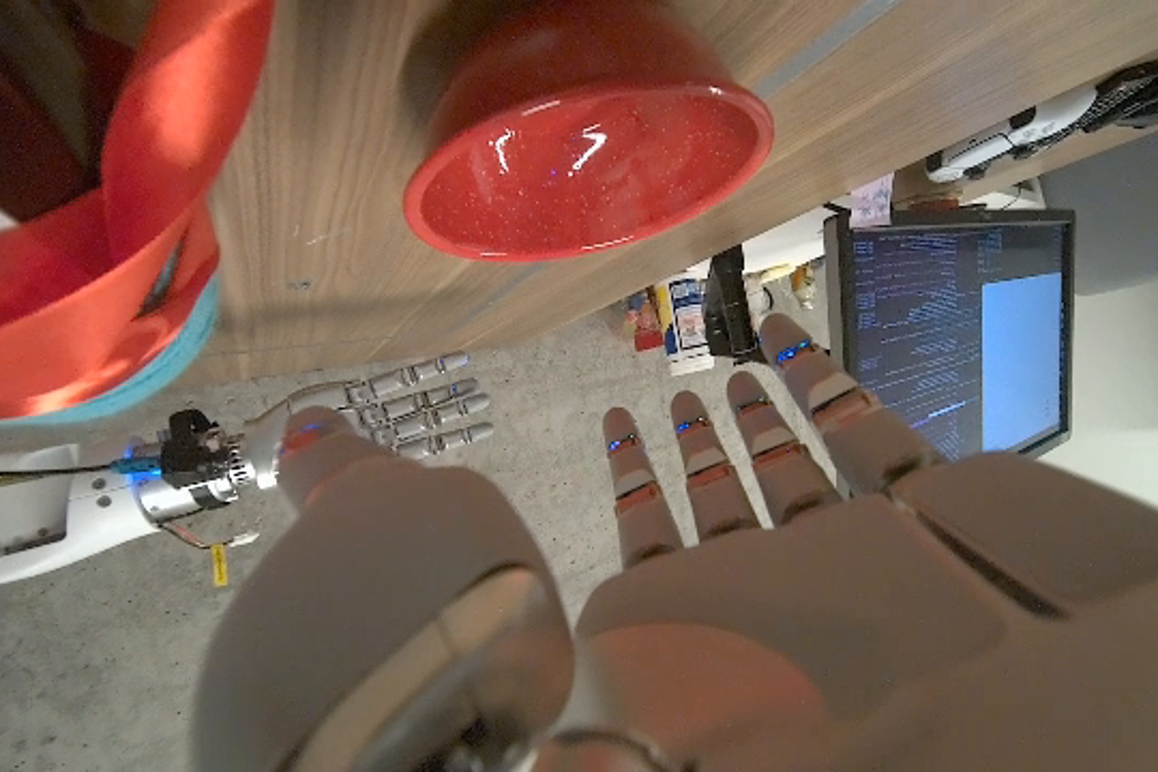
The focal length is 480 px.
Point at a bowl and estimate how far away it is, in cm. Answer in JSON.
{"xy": [599, 131], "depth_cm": 24.8}
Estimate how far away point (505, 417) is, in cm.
103.5
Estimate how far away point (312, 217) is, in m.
0.296
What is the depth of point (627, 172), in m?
0.263
